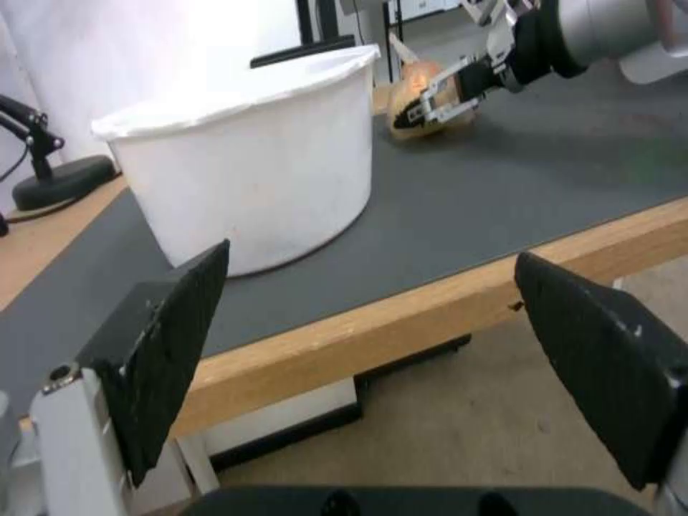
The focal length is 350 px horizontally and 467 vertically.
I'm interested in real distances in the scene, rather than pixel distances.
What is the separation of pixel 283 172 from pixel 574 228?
20.2 cm

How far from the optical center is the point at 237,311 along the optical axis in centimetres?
24.2

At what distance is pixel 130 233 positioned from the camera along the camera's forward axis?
0.373m

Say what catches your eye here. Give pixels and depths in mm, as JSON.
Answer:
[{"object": "white round bowl", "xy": [273, 165], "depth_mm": 228}, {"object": "bun", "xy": [416, 80], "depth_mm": 420}]

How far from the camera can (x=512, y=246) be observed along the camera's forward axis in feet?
0.782

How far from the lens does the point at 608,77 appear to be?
1.586 feet

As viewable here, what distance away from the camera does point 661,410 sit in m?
0.069

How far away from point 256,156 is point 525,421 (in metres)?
1.103

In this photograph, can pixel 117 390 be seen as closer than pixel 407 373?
Yes

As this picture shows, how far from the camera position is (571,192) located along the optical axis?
275 mm

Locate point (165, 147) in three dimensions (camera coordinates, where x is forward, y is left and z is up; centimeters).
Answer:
(21.6, 11.0, 5.2)

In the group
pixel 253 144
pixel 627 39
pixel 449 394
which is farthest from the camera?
pixel 449 394

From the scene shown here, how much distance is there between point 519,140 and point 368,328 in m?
0.266

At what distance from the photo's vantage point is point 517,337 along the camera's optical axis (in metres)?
1.289

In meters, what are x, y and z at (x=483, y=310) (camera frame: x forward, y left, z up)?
(0.229, -0.092, -0.026)

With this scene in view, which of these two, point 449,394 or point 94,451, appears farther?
point 449,394

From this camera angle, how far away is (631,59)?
0.928ft

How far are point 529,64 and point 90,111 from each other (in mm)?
804
